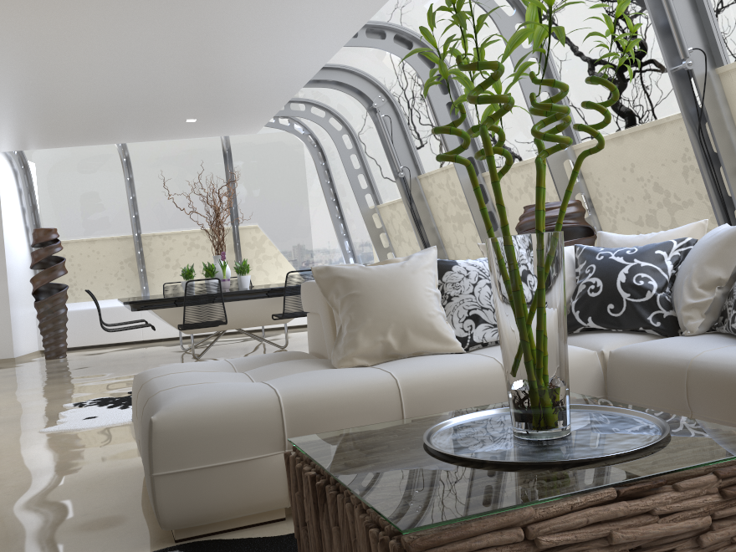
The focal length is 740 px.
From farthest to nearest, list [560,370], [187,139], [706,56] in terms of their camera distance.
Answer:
1. [187,139]
2. [706,56]
3. [560,370]

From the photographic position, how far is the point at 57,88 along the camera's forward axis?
7221 millimetres

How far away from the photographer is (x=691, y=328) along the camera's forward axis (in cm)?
303

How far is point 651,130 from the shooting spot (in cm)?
525

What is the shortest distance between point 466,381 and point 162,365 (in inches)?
239

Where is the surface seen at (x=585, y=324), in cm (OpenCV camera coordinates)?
(101, 22, 344)

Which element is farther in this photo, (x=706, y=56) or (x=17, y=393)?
(x=17, y=393)

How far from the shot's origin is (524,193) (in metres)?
6.99

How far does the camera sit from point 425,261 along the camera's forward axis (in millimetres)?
3428

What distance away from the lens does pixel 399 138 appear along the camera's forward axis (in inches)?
349

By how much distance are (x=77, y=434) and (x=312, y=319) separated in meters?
1.89

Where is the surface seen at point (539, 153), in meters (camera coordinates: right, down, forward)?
(0.43, -0.31, 1.86)

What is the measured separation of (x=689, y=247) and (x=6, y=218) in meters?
9.80

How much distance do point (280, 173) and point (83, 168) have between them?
9.94 feet

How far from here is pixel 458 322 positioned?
3.34m

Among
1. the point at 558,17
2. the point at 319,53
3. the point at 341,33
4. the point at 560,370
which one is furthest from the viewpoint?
the point at 319,53

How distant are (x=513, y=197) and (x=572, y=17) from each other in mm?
1995

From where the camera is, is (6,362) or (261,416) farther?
(6,362)

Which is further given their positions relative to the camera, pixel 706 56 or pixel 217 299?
pixel 217 299

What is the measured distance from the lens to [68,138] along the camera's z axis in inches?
379

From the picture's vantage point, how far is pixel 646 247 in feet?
11.4

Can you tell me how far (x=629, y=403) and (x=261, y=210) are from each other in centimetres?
955

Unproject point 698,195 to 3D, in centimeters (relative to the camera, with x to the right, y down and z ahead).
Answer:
(228, -56, 509)
